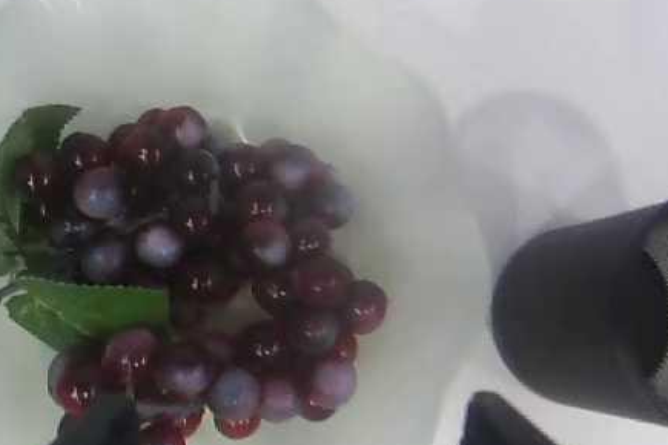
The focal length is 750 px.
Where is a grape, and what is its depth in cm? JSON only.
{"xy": [99, 195], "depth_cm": 25.7}
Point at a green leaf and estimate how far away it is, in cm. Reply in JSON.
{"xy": [62, 313], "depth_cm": 25.0}
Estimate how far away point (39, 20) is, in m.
0.262
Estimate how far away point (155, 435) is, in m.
0.251
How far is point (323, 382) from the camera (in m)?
0.259
